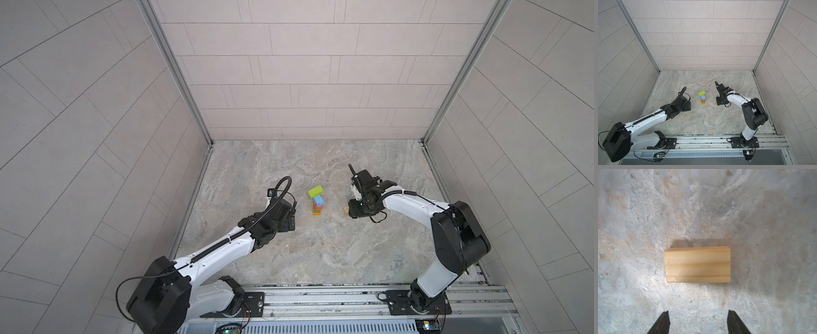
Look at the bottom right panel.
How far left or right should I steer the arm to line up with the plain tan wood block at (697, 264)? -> right: 0.1 cm
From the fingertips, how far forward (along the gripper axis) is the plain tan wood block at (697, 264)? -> 2.8 cm
